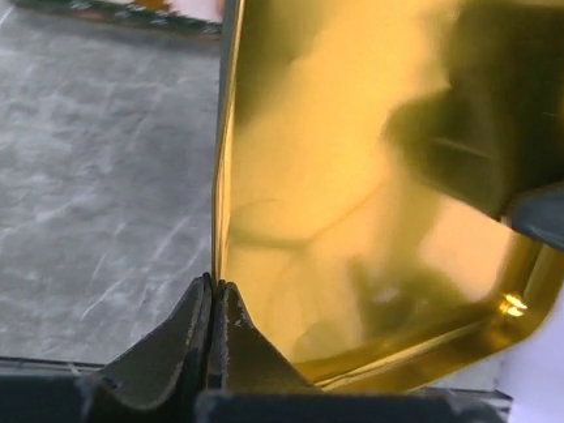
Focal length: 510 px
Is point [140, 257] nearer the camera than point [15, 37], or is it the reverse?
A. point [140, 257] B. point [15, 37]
B.
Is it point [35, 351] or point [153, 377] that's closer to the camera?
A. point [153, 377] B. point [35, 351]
A.
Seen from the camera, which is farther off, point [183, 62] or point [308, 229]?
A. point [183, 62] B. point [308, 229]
A.
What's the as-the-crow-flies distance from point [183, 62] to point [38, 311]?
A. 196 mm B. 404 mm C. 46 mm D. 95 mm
A.
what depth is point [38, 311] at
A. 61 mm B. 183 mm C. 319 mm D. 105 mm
C.
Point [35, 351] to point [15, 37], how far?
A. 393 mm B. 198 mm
B.
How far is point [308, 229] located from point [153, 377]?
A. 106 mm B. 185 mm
A.
